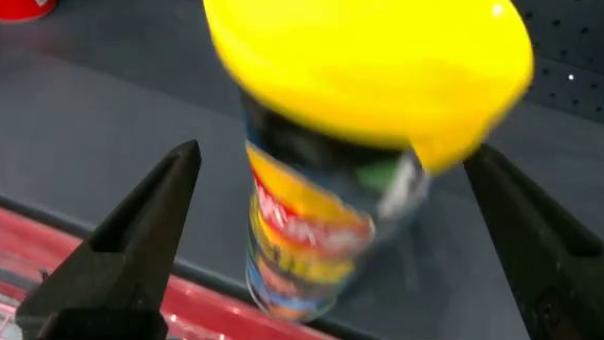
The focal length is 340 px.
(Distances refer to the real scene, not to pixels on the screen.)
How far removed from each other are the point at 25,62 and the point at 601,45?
531 mm

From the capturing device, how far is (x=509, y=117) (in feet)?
1.16

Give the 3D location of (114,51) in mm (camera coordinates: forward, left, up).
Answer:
(344, 187, 118)

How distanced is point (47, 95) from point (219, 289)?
0.23 m

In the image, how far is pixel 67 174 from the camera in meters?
0.26

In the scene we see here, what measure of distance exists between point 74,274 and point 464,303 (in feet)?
0.80

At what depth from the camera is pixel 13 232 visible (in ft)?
0.78

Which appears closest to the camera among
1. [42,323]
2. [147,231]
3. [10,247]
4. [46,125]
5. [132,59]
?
[42,323]

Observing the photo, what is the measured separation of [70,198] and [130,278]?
0.717 feet

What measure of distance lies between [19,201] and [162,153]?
0.10 meters

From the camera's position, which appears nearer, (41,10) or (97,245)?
(97,245)

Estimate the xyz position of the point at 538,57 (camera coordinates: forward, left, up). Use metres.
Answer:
(0.333, -0.233, 0.111)

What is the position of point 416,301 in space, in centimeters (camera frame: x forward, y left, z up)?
(23.7, -7.9, -9.1)

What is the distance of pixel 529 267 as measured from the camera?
0.09 meters

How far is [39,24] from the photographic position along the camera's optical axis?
35.5cm

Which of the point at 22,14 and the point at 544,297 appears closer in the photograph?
the point at 544,297

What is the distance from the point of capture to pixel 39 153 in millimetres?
270

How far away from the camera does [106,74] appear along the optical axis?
0.33 metres

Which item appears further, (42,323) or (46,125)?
(46,125)

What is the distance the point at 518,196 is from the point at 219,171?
0.732 feet

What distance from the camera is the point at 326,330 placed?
0.732 feet

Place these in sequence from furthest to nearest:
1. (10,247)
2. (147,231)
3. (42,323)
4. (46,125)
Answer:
(46,125) > (10,247) > (147,231) > (42,323)

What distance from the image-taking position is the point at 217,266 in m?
0.23
